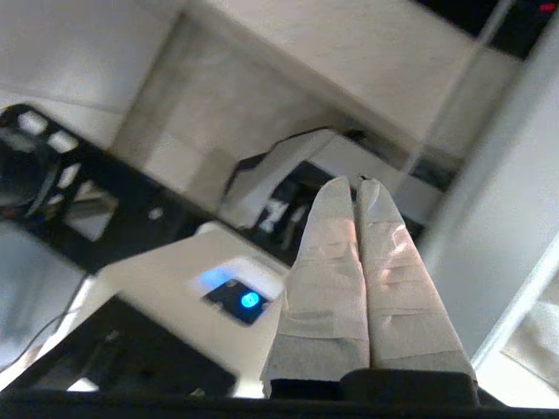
is the camera less than 900 mm away from point 207,98
Answer yes or no. Answer: no
dist point 460,155 to point 132,233? (in mm) Answer: I get 404 mm.
does the camera sit more than 300 mm from point 132,233
Answer yes or no. Answer: yes
So how far is point 207,98 from point 179,110? (in mm) Answer: About 106 mm, straight-line.
